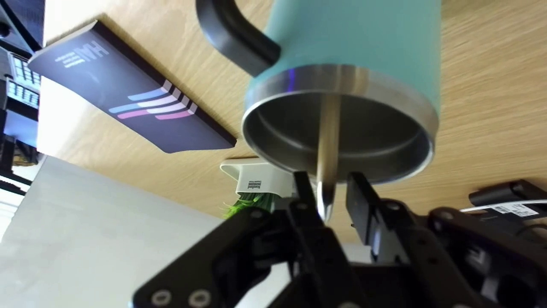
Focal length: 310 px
Question: camera-to-pixel (121,217) minus camera-to-pixel (216,147)? A rough figure will do.
Answer: 43 centimeters.

Question: Please tell me whether pixel (77,55) or pixel (302,47) is farther from the camera.
Answer: Pixel (77,55).

Question: Find the distance between pixel (434,119) and the camera. A rough figure will do.
Answer: 13 centimeters.

